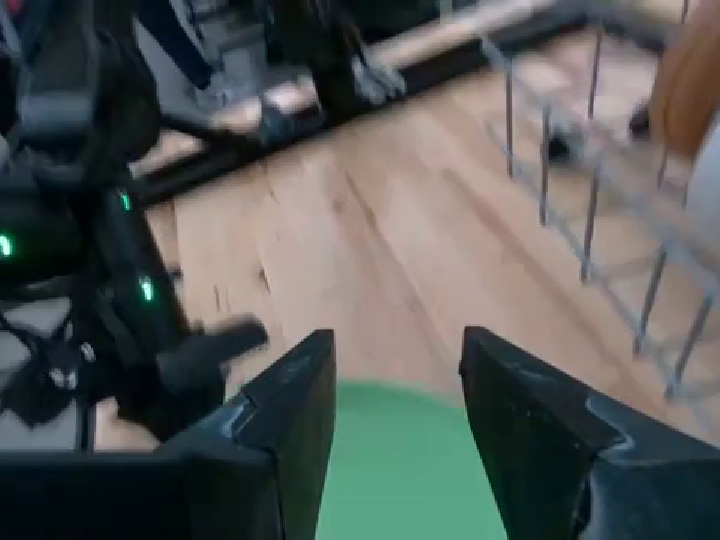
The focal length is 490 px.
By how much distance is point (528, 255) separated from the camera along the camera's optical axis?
17.46 inches

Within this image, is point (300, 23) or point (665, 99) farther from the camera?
point (300, 23)

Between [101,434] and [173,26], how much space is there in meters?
2.32

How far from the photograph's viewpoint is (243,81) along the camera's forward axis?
2556mm

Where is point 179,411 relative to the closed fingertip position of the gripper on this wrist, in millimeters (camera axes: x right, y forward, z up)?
(-116, 177, -67)

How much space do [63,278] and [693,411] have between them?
0.40 meters

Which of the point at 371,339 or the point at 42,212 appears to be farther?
the point at 371,339

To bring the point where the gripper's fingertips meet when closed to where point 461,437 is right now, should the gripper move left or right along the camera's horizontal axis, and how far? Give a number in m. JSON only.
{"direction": "right", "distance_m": 0.064}

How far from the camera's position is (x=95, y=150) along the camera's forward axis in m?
0.26

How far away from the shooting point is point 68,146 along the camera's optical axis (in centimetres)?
26.2

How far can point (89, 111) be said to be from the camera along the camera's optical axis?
262 mm

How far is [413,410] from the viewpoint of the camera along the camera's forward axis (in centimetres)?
37.5

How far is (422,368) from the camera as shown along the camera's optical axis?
0.40 m

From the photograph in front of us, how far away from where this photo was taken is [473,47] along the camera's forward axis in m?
0.70

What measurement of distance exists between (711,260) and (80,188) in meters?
0.46

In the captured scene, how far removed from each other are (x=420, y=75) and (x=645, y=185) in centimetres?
34.7

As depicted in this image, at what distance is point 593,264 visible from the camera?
420 mm

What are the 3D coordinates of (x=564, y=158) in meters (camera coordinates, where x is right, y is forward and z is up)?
(0.218, 0.518, 0.119)

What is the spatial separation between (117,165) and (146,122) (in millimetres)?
36

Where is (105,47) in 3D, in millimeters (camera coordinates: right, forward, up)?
(-147, 275, 129)

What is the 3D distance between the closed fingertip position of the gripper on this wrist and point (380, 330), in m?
0.33

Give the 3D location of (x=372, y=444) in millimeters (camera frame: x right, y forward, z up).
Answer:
(9, 366, -131)

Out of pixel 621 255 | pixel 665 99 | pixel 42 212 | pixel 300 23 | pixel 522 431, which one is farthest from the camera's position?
pixel 300 23

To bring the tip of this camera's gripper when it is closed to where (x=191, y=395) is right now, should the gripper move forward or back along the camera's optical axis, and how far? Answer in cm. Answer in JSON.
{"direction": "forward", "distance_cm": 17.1}

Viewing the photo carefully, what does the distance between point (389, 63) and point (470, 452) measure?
584 mm

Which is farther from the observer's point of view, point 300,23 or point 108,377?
point 300,23

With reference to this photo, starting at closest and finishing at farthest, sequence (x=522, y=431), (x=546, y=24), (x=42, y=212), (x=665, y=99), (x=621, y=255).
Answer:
(x=522, y=431) → (x=42, y=212) → (x=665, y=99) → (x=621, y=255) → (x=546, y=24)
